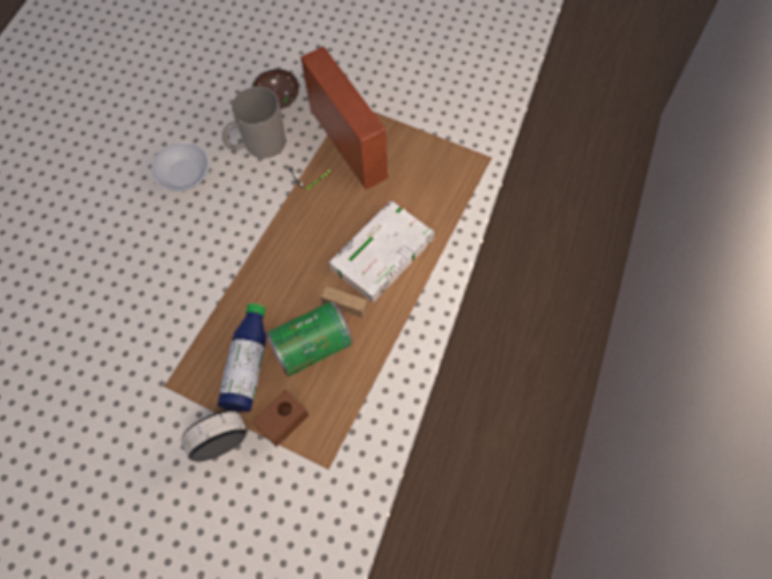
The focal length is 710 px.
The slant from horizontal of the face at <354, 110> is 0 degrees.
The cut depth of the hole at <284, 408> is 32 millimetres.
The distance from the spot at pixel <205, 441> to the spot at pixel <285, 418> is 116 millimetres.
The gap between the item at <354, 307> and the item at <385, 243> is 11 millimetres.
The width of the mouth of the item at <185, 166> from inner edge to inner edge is 91 millimetres.
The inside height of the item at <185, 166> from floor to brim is 19 millimetres.
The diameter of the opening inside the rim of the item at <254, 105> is 74 millimetres.
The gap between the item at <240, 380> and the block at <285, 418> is 16 millimetres.
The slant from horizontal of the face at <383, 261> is 0 degrees.
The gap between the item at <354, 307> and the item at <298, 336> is 9 millimetres.
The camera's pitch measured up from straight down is 25 degrees.
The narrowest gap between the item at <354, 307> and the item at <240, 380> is 85 millimetres.
